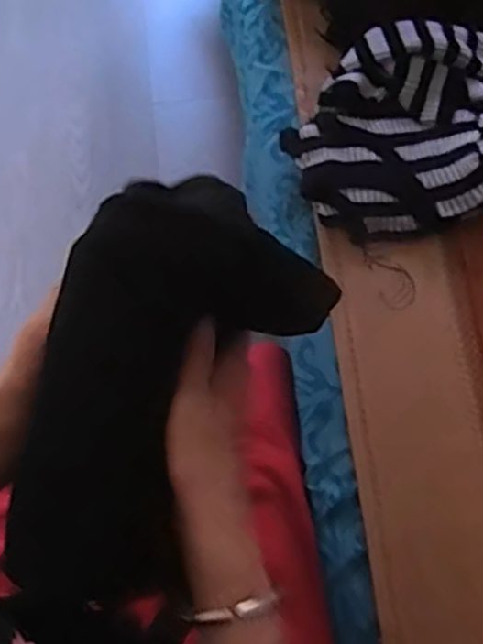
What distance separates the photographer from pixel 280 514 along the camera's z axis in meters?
0.61

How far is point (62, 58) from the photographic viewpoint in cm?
145.0

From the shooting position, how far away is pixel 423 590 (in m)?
0.58

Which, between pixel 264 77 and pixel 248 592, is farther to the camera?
pixel 264 77

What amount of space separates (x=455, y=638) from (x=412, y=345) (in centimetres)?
24.2

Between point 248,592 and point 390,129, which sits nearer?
point 248,592

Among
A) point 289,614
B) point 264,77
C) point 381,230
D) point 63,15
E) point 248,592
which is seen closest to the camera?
point 248,592

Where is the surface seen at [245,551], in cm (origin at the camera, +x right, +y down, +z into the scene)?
(0.2, 11.8, 36.8)

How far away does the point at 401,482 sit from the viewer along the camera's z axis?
0.61 metres

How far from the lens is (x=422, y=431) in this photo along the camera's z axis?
2.045 ft

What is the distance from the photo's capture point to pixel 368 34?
677mm

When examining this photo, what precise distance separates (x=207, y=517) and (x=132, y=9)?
4.265 feet

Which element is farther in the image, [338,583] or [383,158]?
[383,158]

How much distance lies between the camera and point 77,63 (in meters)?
1.45

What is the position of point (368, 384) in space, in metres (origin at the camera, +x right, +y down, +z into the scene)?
(0.113, 0.055, 0.639)

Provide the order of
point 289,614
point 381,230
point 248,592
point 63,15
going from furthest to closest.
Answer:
1. point 63,15
2. point 381,230
3. point 289,614
4. point 248,592

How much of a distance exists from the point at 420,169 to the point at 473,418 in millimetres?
230

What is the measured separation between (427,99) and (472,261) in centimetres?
15.8

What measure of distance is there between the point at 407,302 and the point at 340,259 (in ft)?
0.24

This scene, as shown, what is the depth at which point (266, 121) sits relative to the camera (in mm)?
744

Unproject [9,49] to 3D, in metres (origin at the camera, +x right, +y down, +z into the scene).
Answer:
(-0.483, -0.569, 1.453)

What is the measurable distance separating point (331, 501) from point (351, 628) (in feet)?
0.33

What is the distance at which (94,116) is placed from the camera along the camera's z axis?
1437 mm
